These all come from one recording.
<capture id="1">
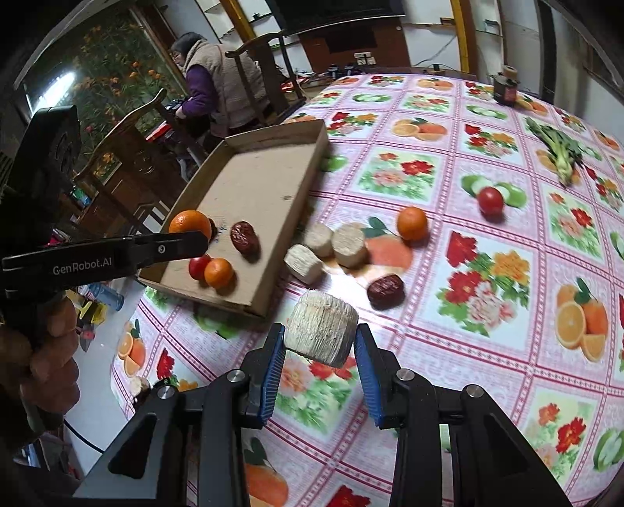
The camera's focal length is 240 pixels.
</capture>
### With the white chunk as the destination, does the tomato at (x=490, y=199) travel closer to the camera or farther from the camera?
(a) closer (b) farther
a

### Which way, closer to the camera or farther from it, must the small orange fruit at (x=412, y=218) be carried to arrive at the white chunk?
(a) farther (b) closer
b

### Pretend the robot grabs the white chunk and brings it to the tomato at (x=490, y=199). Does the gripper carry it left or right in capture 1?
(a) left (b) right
b

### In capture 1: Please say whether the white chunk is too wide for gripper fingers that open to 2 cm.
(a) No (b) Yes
b

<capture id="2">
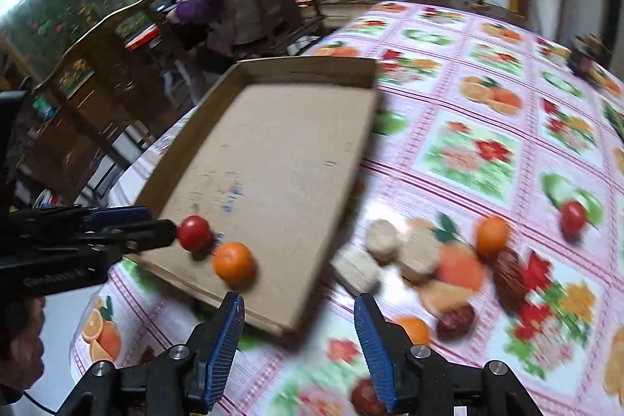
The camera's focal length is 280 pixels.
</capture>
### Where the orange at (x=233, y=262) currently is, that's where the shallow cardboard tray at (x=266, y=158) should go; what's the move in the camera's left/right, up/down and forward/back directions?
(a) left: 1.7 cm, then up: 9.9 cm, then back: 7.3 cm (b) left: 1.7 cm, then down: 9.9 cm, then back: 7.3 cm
b

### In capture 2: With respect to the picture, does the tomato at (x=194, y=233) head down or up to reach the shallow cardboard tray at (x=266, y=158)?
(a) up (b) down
a

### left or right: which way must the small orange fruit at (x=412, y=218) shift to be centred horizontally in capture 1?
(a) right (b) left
b

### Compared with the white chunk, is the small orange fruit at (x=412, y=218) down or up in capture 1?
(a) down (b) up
b

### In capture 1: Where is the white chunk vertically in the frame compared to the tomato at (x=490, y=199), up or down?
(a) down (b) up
a

